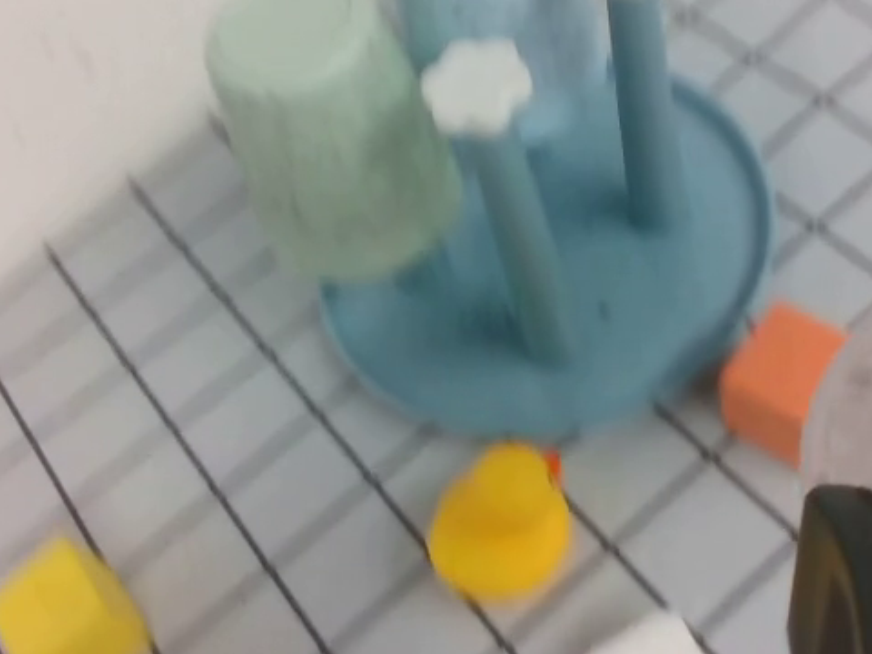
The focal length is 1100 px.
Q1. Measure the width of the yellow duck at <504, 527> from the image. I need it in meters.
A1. 0.050

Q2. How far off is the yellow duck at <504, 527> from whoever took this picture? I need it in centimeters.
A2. 37.6

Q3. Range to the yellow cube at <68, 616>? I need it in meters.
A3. 0.383

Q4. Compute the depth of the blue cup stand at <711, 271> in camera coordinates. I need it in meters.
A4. 0.442

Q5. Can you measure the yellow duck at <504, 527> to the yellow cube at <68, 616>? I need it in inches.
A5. 6.0

